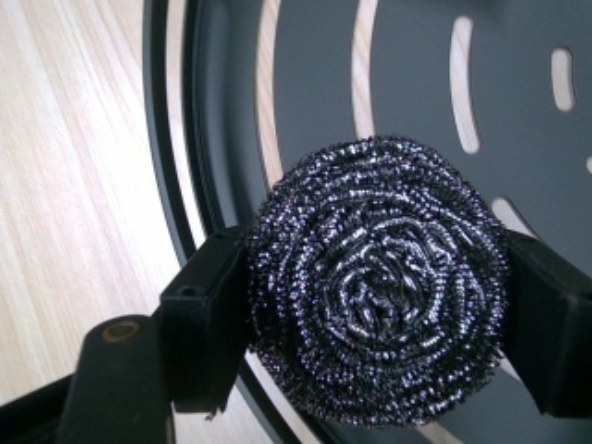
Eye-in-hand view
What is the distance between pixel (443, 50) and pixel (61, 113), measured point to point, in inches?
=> 6.6 inches
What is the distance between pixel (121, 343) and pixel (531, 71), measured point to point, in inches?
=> 6.8 inches
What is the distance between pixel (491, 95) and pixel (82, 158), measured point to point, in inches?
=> 6.9 inches
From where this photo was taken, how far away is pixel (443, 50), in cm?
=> 16.1 centimeters
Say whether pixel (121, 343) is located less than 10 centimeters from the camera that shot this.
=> yes
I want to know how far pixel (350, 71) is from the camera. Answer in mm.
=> 166 millimeters
